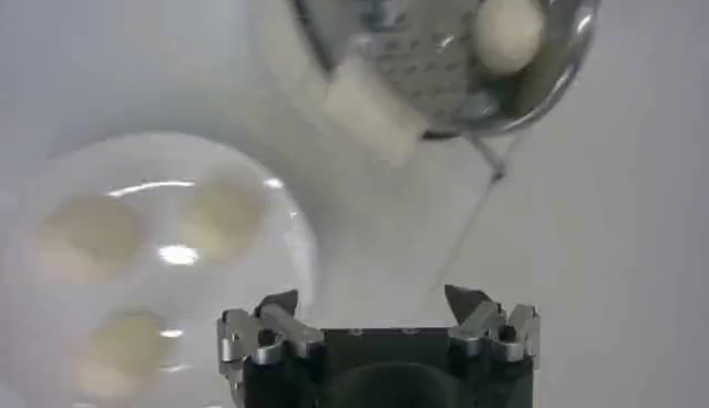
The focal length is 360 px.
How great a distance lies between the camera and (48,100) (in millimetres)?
329

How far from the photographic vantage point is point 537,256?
26.68 inches

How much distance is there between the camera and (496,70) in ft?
1.21

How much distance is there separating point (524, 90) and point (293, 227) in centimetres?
29.2

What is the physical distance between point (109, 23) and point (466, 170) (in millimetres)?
494

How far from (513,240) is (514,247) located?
1.6 cm

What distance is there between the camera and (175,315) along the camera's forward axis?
39.7cm

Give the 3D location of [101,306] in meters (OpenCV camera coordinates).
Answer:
(-0.260, 0.099, 0.363)

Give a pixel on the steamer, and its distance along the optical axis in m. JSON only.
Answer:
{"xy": [443, 68], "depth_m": 0.353}

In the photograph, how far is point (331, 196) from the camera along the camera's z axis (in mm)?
476

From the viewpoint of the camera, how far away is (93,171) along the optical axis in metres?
0.34

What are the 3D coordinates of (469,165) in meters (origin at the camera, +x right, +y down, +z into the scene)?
(0.182, -0.070, 0.584)

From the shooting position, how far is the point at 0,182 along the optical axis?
31.9 cm

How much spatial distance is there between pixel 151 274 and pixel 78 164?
128 millimetres

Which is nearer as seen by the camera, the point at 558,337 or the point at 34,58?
the point at 34,58

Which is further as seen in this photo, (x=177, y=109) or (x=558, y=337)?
(x=558, y=337)

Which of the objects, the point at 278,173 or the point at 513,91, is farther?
the point at 278,173

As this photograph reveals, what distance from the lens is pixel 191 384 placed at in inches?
16.25
